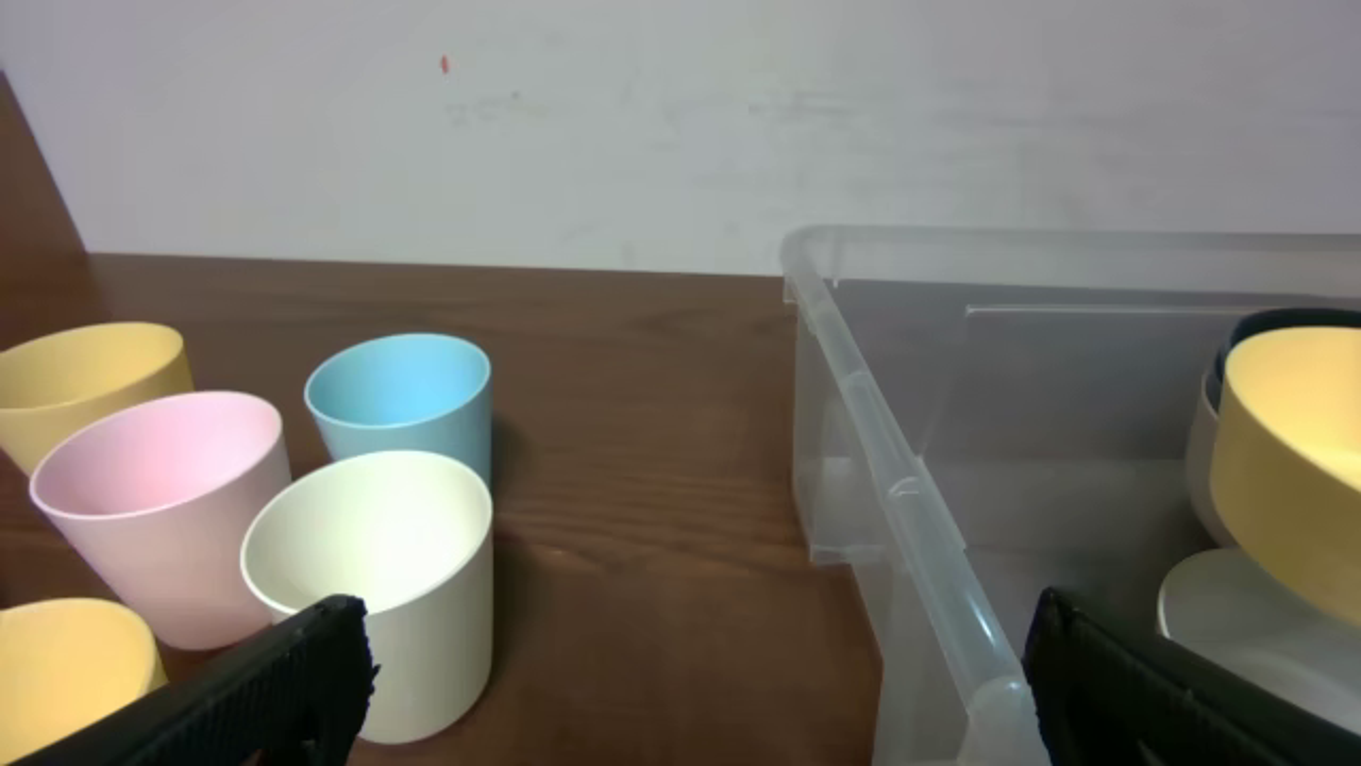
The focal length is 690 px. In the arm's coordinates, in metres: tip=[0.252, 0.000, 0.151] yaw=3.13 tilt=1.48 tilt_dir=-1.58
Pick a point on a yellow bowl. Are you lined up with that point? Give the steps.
Yellow bowl: pixel (77, 645)
Going straight down, the gripper lands: below the picture
Error right in the picture ≈ -0.172 m
Error up in the picture ≈ 0.066 m
Picture right, in the arm's axes = (cos(yaw), sin(yaw)) = (cos(3.13), sin(3.13)) = (-1.000, 0.012)
Picture up, in the arm's axes = (-sin(yaw), cos(yaw)) = (-0.012, -1.000)
Move = error right × picture right + error up × picture up = -0.172 × (-1.000, 0.012) + 0.066 × (-0.012, -1.000) = (0.171, -0.068) m
Goal = tip + move = (0.252, 0.000) + (0.171, -0.068) = (0.423, -0.068) m
Distance to move = √(0.171² + (-0.068)²) = 0.184 m
Lined up (within 0.02 m)? 0.184 ≥ 0.02, so no
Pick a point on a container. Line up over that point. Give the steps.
Container: pixel (1009, 347)
Going straight down, the gripper lands: below the picture
Error right in the picture ≈ 0.168 m
Error up in the picture ≈ 0.245 m
Picture right, in the arm's axes = (cos(yaw), sin(yaw)) = (cos(3.13), sin(3.13)) = (-1.000, 0.012)
Picture up, in the arm's axes = (-sin(yaw), cos(yaw)) = (-0.012, -1.000)
Move = error right × picture right + error up × picture up = 0.168 × (-1.000, 0.012) + 0.245 × (-0.012, -1.000) = (-0.171, -0.243) m
Goal = tip + move = (0.252, 0.000) + (-0.171, -0.243) = (0.081, -0.243) m
Distance to move = √((-0.171)² + (-0.243)²) = 0.297 m
Lined up already (within 0.02 m)? 0.297 ≥ 0.02, so no
